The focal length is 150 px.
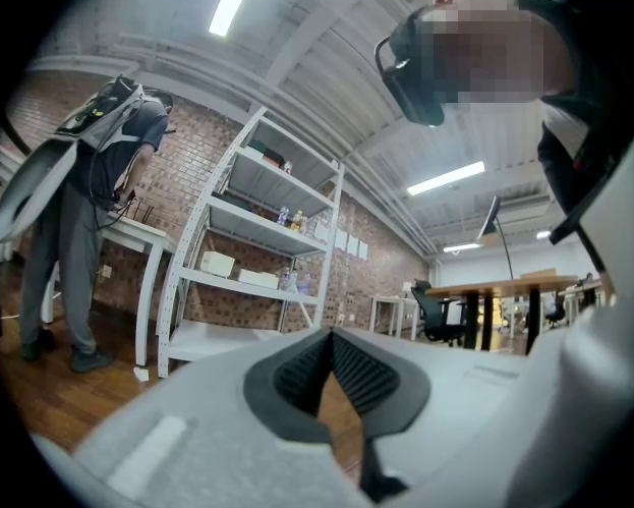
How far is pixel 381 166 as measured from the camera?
2277 mm

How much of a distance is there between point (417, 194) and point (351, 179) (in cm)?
152.3

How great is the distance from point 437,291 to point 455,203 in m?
3.122

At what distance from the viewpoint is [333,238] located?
1.270 m

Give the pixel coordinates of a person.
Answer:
(95, 166)

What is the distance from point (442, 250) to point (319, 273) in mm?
4318

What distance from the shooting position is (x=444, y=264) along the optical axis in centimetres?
403.8

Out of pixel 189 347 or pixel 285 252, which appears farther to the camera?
pixel 285 252

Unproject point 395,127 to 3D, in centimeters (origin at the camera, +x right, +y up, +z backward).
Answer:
(101.0, 164.6, -152.6)

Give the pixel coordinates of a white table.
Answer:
(125, 229)

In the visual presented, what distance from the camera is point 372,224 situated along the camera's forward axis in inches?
104.92

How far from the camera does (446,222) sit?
310.4cm

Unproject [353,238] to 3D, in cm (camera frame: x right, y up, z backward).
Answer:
(55.9, 23.4, -230.0)

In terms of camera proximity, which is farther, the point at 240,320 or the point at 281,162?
the point at 240,320

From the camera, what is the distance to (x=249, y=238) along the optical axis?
136.6cm

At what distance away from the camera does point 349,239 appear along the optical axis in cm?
224.7

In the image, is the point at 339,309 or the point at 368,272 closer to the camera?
the point at 339,309

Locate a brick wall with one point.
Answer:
(185, 166)

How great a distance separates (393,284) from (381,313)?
0.713 meters

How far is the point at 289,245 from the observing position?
4.384 ft
